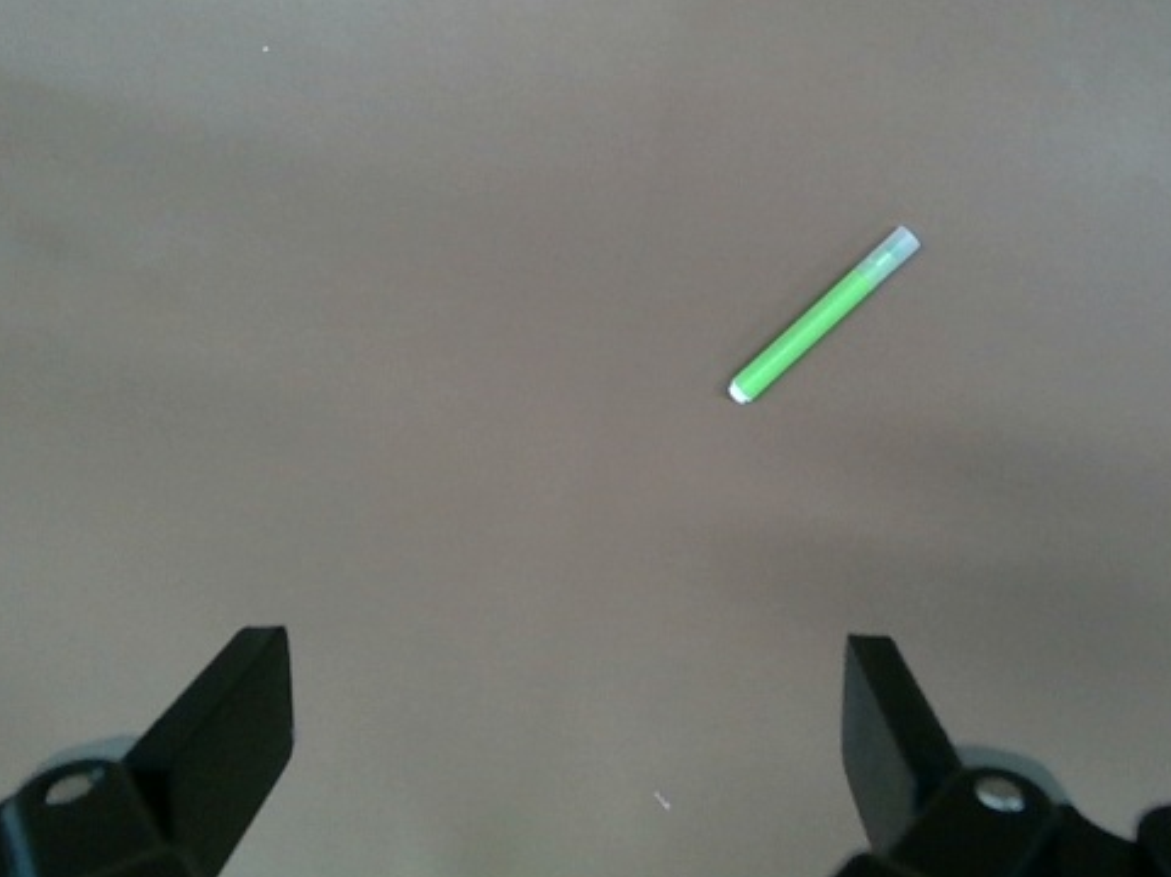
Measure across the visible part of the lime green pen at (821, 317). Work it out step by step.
Physical span ≈ 13.4 cm
Opposite edges: (733, 397), (913, 234)
Span in the image = √((913 − 733)² + (397 − 234)²) = 243 px
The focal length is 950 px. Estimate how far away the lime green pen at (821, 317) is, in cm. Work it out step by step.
Distance = focal length × physical span / span in the image = 950 × 13.4 / 243 = 52.4 cm
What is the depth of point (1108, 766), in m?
0.57
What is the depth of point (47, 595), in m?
0.58
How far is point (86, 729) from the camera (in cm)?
59.8
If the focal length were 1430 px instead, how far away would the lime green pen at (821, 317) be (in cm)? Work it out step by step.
Distance = focal length × physical span / span in the image = 1430 × 13.4 / 243 = 78.9 cm
